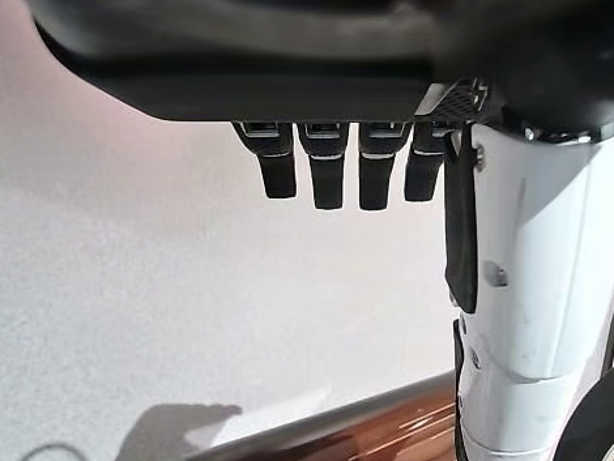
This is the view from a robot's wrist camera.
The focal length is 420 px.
[INFO] pixel (235,163) camera range (inches): 35.8
[INFO] pixel (82,272)/pixel (328,422) closer to camera: pixel (328,422)
[INFO] depth reading for pixel (251,244) (inches): 31.4
[INFO] pixel (235,163) → pixel (251,244) length (inches): 8.1
[INFO] pixel (32,115) distance from lens (inches): 30.8
[INFO] more distant: pixel (416,308) or pixel (173,319): pixel (416,308)
